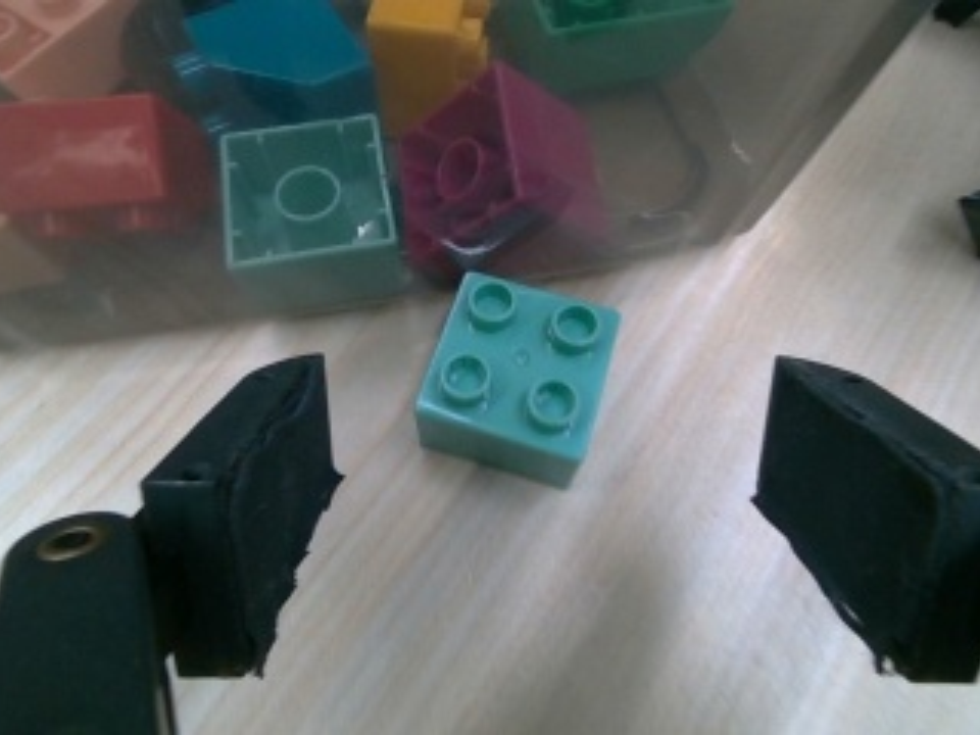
* **depth reading for the small teal four-stud plastic brick (inches):** 4.8
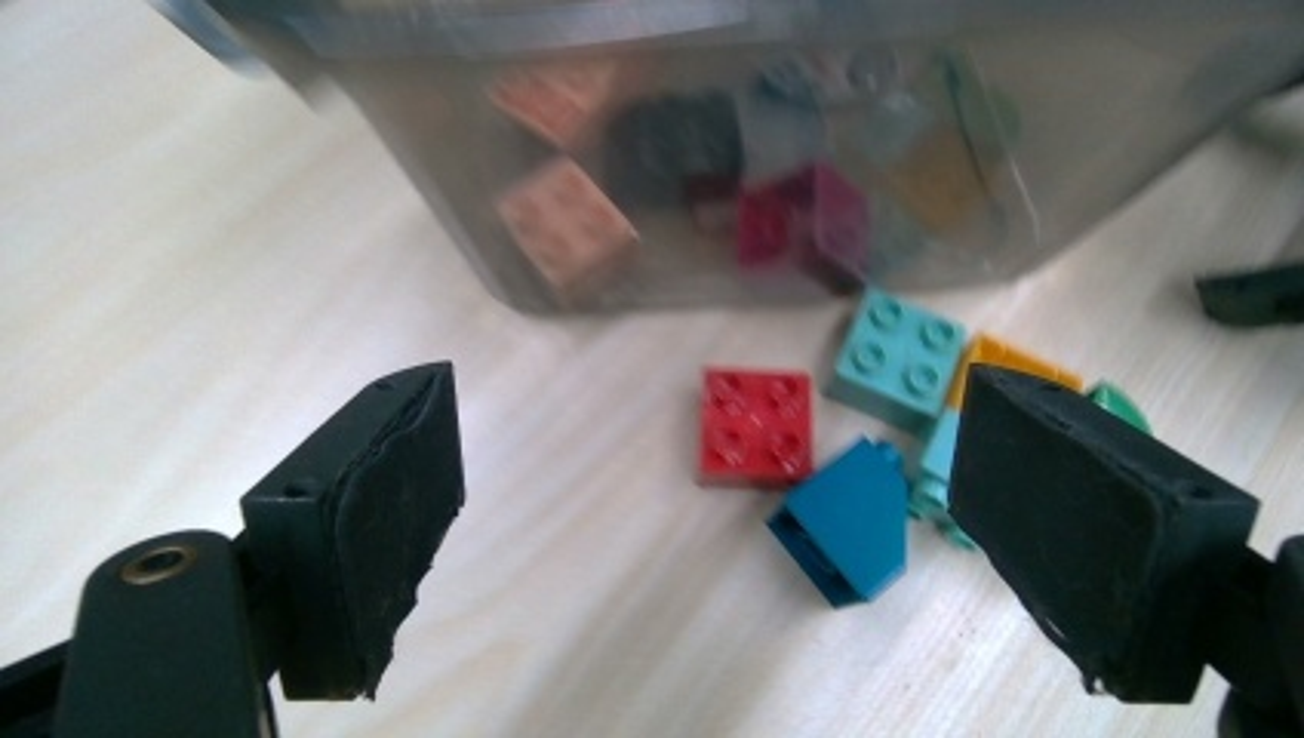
* **depth reading for the red brick (inches):** 7.5
